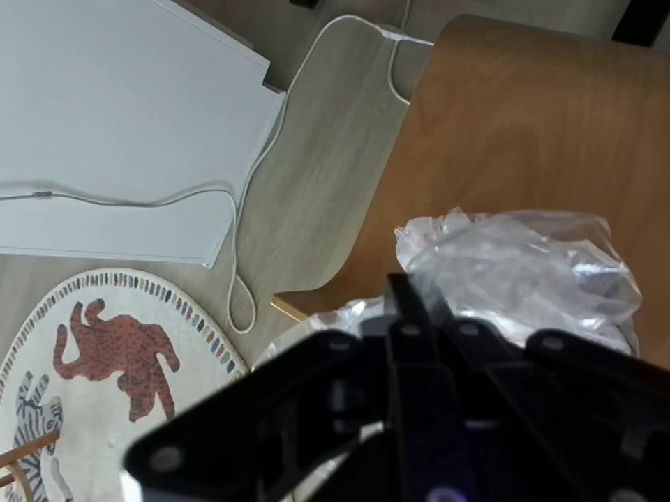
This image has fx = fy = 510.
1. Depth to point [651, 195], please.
47.6 centimeters.
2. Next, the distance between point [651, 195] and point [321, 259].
87.4 centimeters.
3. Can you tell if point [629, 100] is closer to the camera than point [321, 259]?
Yes.
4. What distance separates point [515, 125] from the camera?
52.8 centimeters.
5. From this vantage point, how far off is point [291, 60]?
136.8 centimeters.
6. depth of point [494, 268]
17.0 centimeters.
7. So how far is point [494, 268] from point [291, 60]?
131.6 centimeters.
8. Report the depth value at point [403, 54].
121.2 centimeters.
